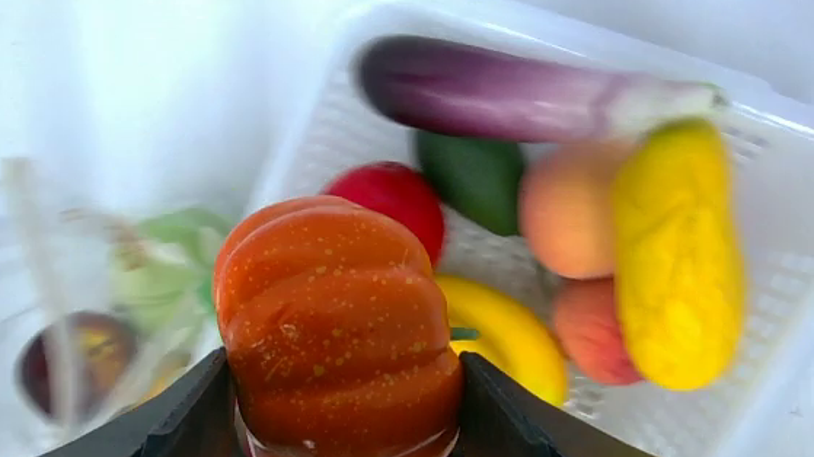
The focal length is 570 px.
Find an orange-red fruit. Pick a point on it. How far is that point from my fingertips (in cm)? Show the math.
Where the fingertips would meet: pixel (347, 364), depth ≈ 14.9 cm
Orange-red fruit: pixel (586, 323), depth ≈ 29.1 cm
Ahead = object depth - fingertip depth = 29.1 - 14.9 = 14.2 cm
Right of the fingertips ≈ 12.1 cm
Down from the fingertips ≈ -0.2 cm
Total distance = sqrt(ahead^2 + right^2 + down^2) = sqrt(14.2^2 + 12.1^2 + (-0.2)^2) = 18.7 cm
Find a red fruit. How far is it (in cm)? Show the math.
Pixel: (392, 189)
Edge pixels: (353, 170), (444, 230)
Size in the image = sqrt((444 - 353)^2 + (230 - 170)^2) = 109 px
Real size ≈ 6.0 cm
Distance from the camera = focal length * real size / size in the image = 570 * 6.0 / 109 = 31.4 cm
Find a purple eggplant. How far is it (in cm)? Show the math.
Pixel: (433, 86)
Edge pixels: (358, 73), (661, 122)
Size in the image = sqrt((661 - 358)^2 + (122 - 73)^2) = 307 px
Real size ≈ 14.6 cm
Distance from the camera = focal length * real size / size in the image = 570 * 14.6 / 307 = 27.1 cm
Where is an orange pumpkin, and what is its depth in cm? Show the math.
Pixel: (329, 304)
Edge pixels: (235, 376), (448, 322)
Size in the image = sqrt((448 - 235)^2 + (376 - 322)^2) = 220 px
Real size ≈ 5.0 cm
Distance from the camera = focal length * real size / size in the image = 570 * 5.0 / 220 = 13.0 cm
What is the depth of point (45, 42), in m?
0.511
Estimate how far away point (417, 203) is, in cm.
30.6
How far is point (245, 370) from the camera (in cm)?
12.5
